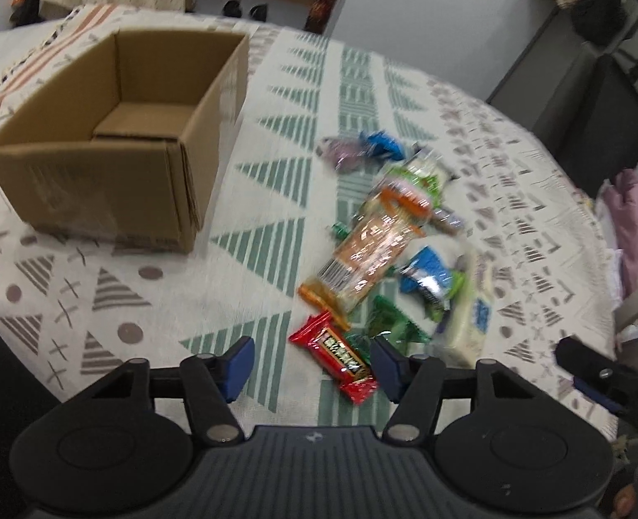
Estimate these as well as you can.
> Which is closer to the camera if you compare the spot at pixel x=184, y=255 and the spot at pixel x=258, y=54?
spot at pixel x=184, y=255
> Checking: how far is the spot at pixel x=541, y=335 from my camera right now (m)? Leave out the unit.
0.28
> whats closer to the camera the spot at pixel x=549, y=233 or the spot at pixel x=174, y=83
spot at pixel x=174, y=83
> How big is the depth gap between the spot at pixel x=249, y=16 and the spot at pixel x=184, y=107 (m)? Leave out the unit.
1.20
